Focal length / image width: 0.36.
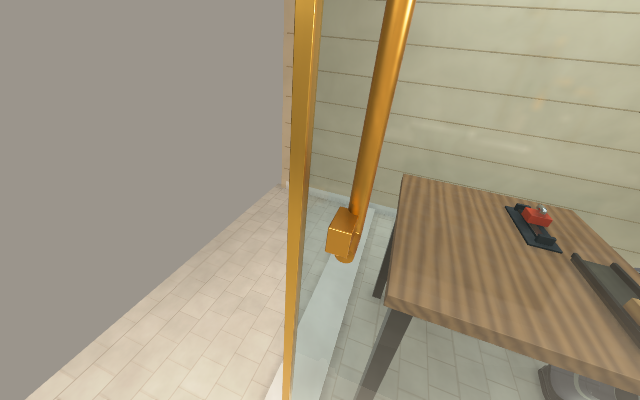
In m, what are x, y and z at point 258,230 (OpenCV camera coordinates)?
(-0.477, 0.237, 1.888)

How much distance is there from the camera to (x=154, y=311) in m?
1.257

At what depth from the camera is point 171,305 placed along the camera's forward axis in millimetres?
1294

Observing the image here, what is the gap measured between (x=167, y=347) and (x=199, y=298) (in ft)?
0.871

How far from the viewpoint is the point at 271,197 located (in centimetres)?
232.3

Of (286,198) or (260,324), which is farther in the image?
(286,198)

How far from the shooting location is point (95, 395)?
94.7cm

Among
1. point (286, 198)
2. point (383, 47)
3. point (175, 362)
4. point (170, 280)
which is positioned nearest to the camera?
point (383, 47)

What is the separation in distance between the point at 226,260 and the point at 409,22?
5.386ft

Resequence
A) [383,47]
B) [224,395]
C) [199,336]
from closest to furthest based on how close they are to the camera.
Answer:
[383,47], [224,395], [199,336]

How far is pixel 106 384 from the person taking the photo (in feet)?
3.213

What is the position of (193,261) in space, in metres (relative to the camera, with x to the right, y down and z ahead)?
(-0.813, 0.395, 1.564)

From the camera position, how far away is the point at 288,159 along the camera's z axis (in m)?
2.326

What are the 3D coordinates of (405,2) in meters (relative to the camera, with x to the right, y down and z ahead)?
(0.073, -0.168, 0.207)

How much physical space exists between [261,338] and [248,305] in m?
0.205

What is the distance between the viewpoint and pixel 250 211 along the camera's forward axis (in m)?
2.095

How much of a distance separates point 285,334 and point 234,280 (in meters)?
0.972

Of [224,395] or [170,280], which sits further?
[170,280]

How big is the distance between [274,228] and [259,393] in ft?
3.588

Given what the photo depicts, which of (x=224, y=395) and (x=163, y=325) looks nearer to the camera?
(x=224, y=395)

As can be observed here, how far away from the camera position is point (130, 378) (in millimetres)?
1004

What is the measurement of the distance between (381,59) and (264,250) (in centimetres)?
161.9

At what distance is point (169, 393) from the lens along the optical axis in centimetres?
97.4
